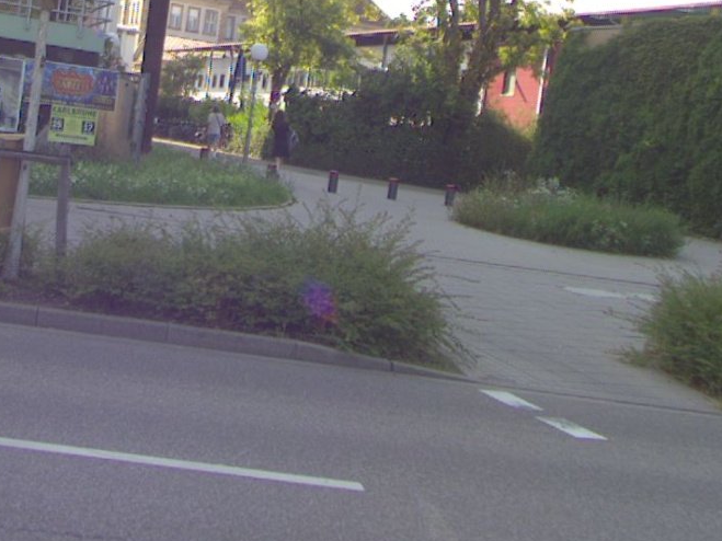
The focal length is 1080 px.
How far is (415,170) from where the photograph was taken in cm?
4233

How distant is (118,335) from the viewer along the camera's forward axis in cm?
815

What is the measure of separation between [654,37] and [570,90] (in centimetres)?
307

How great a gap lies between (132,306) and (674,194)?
82.0 feet

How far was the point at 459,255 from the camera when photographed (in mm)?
16680

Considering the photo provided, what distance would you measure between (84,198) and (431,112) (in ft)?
90.4

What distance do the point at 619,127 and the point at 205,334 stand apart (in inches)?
1053

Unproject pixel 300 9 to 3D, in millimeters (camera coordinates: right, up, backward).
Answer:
(-2600, 10691, -45567)

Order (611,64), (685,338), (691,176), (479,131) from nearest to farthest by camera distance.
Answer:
(685,338), (691,176), (611,64), (479,131)

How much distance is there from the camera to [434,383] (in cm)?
844

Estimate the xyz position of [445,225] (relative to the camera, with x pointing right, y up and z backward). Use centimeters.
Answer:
(158, 89, -2187)

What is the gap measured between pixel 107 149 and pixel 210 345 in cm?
1198

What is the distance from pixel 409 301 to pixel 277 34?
40988mm

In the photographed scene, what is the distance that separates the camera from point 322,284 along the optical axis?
29.4 feet

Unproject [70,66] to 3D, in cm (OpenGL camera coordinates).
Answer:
(-493, 332, -1768)

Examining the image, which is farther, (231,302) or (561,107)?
(561,107)

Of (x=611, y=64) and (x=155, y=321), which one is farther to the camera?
(x=611, y=64)

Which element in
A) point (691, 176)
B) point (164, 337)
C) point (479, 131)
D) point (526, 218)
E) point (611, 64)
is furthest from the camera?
point (479, 131)

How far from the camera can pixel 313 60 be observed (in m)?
50.6

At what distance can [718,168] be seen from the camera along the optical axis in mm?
29384

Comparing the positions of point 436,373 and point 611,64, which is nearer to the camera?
point 436,373

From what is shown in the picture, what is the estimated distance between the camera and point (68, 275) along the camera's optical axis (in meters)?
8.46

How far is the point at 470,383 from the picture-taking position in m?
8.77
